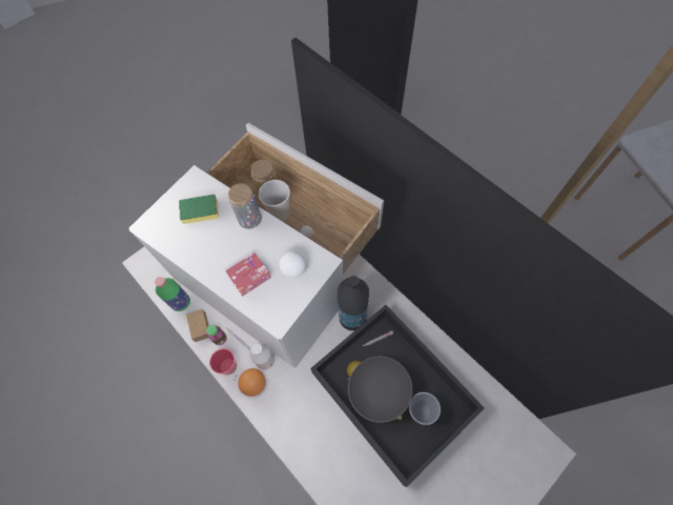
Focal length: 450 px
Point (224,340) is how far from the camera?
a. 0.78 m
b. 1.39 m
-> b.
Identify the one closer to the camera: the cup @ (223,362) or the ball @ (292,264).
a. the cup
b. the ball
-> b.
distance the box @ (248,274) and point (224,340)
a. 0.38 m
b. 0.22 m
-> a.
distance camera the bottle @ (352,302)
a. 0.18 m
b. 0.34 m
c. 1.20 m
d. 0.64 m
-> c.
